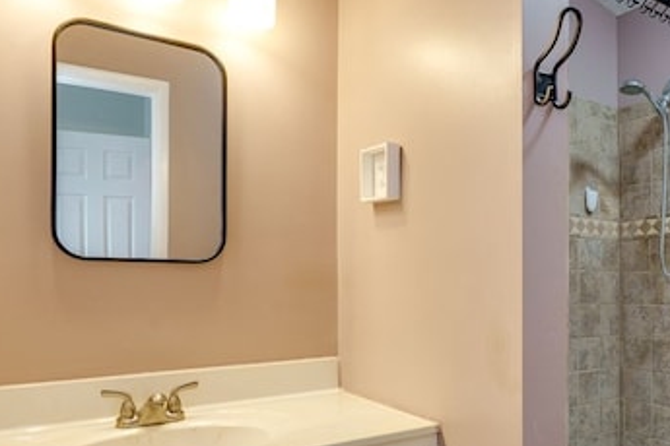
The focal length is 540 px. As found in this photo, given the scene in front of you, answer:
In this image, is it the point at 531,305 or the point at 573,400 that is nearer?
the point at 531,305

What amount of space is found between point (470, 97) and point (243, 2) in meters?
0.76

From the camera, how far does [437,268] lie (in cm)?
131

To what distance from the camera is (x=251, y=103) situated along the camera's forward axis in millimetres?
1709

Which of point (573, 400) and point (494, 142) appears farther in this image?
point (573, 400)

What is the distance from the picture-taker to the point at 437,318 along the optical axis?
4.27ft

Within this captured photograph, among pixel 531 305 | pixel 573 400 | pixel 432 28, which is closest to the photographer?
pixel 531 305

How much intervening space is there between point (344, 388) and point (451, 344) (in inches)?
22.2

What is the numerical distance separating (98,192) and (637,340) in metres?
2.24

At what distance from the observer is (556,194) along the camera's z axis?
111 centimetres

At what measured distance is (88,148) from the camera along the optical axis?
152cm

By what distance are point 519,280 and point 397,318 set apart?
19.0 inches

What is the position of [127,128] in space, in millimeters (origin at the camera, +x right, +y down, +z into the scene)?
(-514, -235, 1566)

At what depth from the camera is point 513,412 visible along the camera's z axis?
1.05 m

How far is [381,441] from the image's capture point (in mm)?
1197

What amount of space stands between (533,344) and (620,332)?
1.68 metres

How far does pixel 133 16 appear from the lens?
5.24 ft

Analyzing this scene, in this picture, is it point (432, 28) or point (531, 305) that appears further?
point (432, 28)

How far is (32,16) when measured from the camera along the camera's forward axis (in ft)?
4.90

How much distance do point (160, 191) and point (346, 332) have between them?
66 cm

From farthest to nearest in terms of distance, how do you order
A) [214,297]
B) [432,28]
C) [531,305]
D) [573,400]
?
[573,400]
[214,297]
[432,28]
[531,305]

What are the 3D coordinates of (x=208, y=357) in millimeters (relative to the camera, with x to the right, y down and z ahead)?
(-338, 384, 1596)

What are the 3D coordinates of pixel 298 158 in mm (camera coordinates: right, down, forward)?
(-97, -196, 1758)
